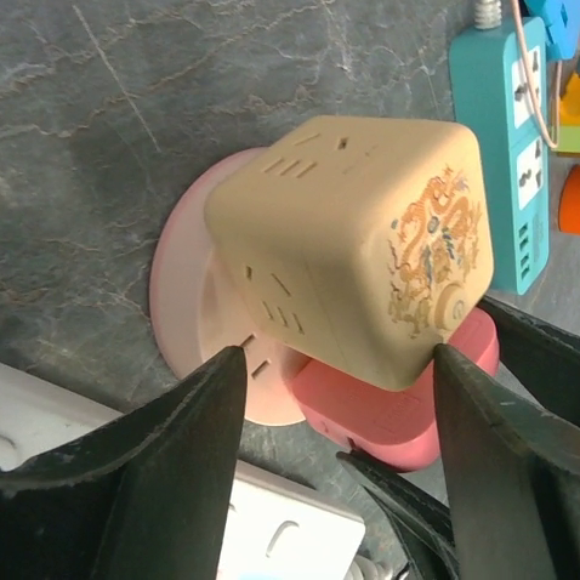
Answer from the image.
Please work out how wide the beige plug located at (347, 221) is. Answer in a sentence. The physical width of the beige plug located at (347, 221) comes out to 77 mm.
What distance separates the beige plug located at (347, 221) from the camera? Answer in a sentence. Along the camera's viewing axis, the beige plug located at (347, 221) is 111 mm out.
